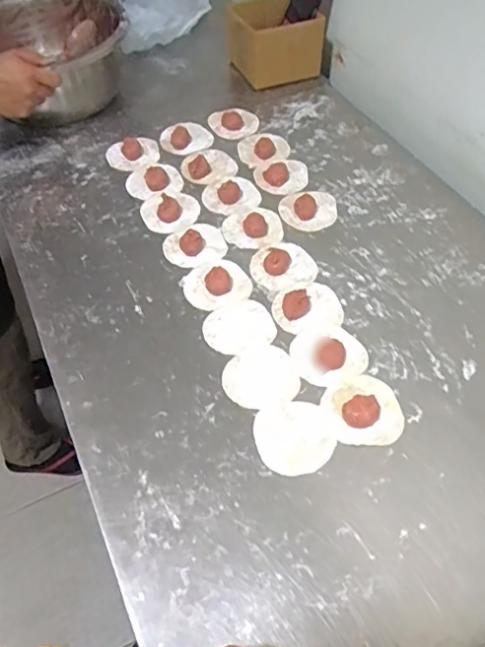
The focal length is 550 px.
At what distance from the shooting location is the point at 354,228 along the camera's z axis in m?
0.754

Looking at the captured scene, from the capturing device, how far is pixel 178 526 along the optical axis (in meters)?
0.510

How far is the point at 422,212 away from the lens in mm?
767

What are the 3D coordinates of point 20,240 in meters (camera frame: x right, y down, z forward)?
(-0.304, -0.113, 0.752)

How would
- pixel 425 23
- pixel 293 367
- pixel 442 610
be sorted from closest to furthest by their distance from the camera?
1. pixel 442 610
2. pixel 293 367
3. pixel 425 23

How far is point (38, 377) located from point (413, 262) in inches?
45.16

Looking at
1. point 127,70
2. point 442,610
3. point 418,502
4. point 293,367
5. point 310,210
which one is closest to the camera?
point 442,610

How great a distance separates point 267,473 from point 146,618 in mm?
166

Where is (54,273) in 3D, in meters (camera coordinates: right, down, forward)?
(-0.247, -0.066, 0.722)

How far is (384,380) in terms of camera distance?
601mm

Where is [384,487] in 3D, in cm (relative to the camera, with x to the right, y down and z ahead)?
(13.6, 15.7, 52.5)

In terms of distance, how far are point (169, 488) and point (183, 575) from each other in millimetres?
82

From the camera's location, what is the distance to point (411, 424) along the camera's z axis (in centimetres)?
56.6

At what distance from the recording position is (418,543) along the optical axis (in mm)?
492

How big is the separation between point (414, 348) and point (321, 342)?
0.344 ft

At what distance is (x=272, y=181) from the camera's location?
0.812 m

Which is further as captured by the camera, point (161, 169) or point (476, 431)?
point (161, 169)

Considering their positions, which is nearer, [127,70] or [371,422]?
[371,422]

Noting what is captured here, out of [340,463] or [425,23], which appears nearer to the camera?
[340,463]

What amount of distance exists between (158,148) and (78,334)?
13.99 inches

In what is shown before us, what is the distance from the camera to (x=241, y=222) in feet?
2.512

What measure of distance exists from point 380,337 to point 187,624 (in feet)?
1.185

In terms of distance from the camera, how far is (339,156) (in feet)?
2.815
